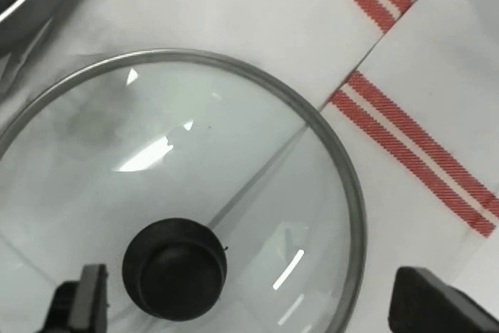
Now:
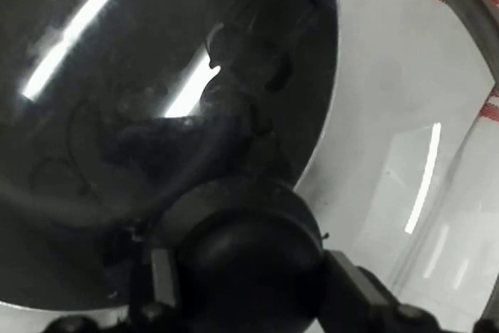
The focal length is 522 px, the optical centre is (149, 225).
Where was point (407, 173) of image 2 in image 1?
[234, 134]
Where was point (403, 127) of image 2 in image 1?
[242, 77]
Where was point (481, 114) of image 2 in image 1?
[331, 97]
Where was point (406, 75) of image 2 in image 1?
[260, 17]
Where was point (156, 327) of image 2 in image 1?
on the gripper
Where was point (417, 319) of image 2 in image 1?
on the gripper
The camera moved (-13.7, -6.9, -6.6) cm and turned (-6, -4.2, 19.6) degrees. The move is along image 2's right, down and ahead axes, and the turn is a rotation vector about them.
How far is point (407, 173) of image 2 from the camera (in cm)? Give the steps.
Same point in image 1: (234, 134)
Lens distortion: small
Without the rotation = (234, 134) rotated by (6, 4.2, -19.6) degrees = (229, 45)
Shift in x = 229 - 407 = -178 px
Pixels from centre = 229 - 149 = 80 px
Depth = (focal length · move right - pixels from centre · move ahead) / shift = (522 · (-13.7) - 80 · (-6.6)) / (-178) = (-7151.4 - (-528)) / (-178) = -6623.4 / (-178) = 37.2 cm
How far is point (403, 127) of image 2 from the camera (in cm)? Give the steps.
Same point in image 1: (242, 77)
Lens distortion: small
Without the rotation = (242, 77) rotated by (6, 4.2, -19.6) degrees = (218, -16)
Shift in x = 218 - 403 = -185 px
Pixels from centre = 218 - 149 = 69 px
Depth = (focal length · move right - pixels from centre · move ahead) / shift = (522 · (-13.7) - 69 · (-6.6)) / (-185) = (-7151.4 - (-455.4)) / (-185) = -6696 / (-185) = 36.2 cm
